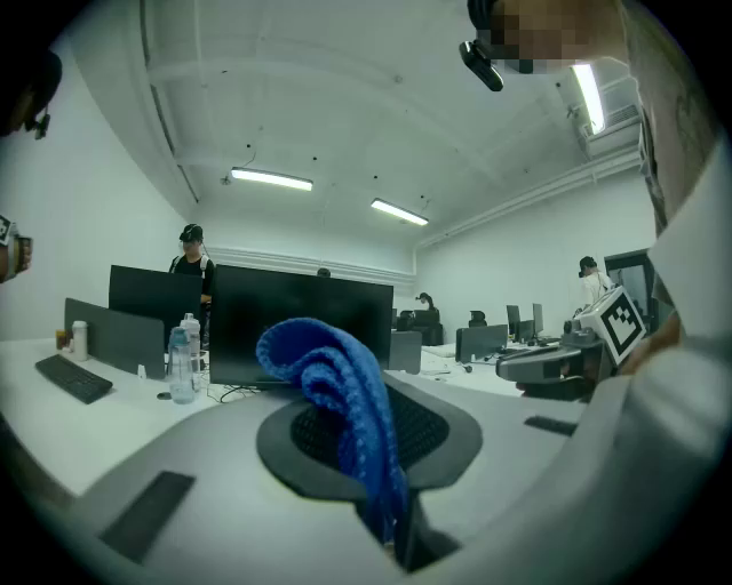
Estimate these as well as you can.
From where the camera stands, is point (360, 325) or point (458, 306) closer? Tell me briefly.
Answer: Looks like point (360, 325).
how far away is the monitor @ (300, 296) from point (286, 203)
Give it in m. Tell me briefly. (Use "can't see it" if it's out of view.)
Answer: Roughly 3.52 m.
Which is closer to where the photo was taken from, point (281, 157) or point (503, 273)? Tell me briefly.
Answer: Point (281, 157) is the nearer one.
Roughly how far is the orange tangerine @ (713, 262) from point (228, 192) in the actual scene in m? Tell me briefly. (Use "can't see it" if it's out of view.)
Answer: can't see it
